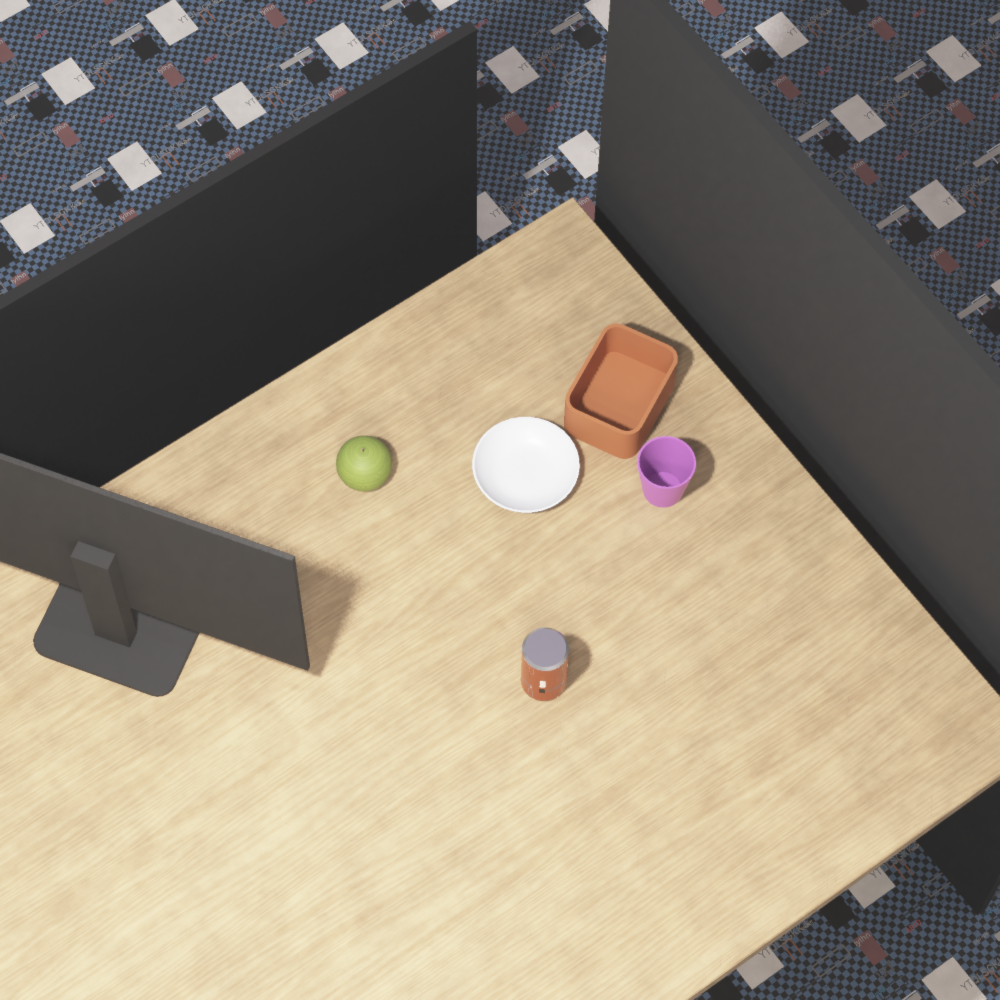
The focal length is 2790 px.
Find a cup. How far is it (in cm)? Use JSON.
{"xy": [665, 470], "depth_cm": 414.3}
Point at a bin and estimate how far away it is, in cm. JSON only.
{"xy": [620, 391], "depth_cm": 420.7}
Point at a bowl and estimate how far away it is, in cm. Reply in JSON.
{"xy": [525, 464], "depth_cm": 415.1}
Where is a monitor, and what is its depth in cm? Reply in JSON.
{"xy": [142, 581], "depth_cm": 383.5}
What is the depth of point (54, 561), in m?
3.89
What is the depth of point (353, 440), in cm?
409.3
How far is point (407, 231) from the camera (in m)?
4.73
